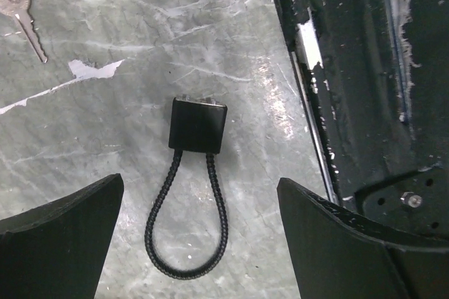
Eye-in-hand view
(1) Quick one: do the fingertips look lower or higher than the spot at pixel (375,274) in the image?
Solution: Higher.
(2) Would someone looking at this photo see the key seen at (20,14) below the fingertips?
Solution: No.
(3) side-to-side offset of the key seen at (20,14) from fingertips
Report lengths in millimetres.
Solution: 106 mm to the left.
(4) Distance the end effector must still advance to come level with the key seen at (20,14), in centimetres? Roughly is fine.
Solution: 8 cm.
